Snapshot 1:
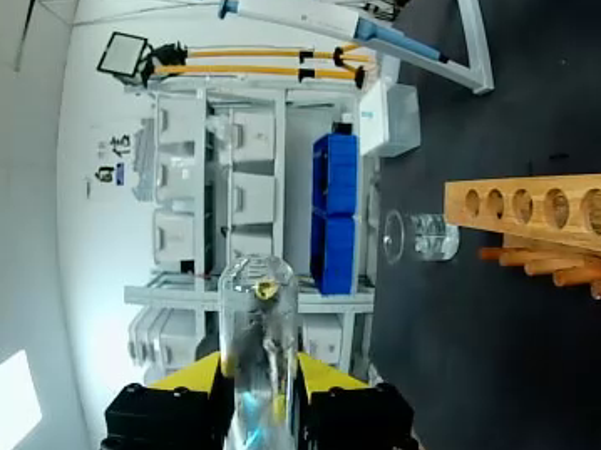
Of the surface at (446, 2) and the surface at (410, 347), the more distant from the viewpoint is the surface at (410, 347).
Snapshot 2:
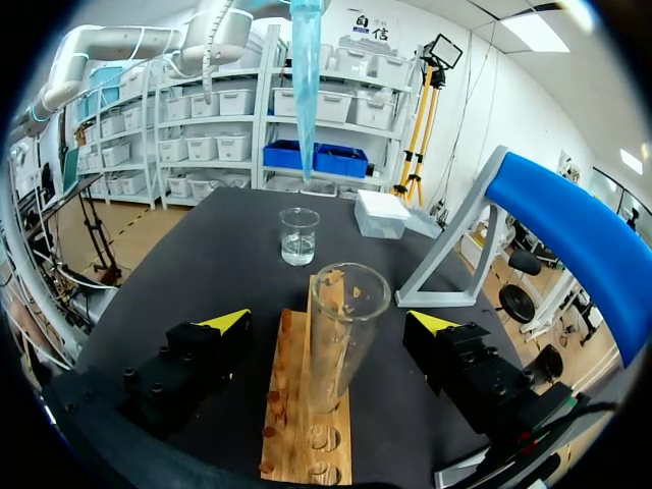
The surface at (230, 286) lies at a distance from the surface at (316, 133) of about 2.1 metres.
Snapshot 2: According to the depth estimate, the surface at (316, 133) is 2.0 metres from the camera.
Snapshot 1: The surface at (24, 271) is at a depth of 1.8 metres.
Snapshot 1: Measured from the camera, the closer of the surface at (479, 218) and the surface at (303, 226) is the surface at (479, 218).
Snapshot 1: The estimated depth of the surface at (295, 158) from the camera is 2.4 metres.
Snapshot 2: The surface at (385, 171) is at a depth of 2.0 metres.
